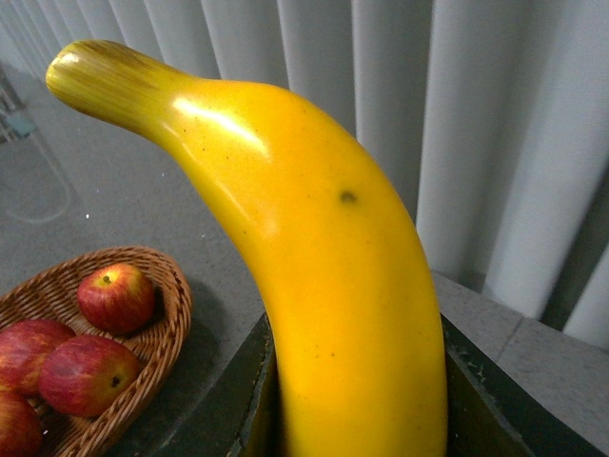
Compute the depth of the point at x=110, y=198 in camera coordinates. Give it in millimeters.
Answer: 705
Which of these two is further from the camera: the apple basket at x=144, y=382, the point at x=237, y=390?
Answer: apple basket at x=144, y=382
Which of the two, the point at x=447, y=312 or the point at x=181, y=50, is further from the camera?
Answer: point at x=181, y=50
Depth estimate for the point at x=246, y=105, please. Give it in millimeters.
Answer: 79
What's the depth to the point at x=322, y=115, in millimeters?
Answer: 82
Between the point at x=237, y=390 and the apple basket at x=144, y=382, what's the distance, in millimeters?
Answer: 291
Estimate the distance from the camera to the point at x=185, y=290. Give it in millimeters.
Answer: 391
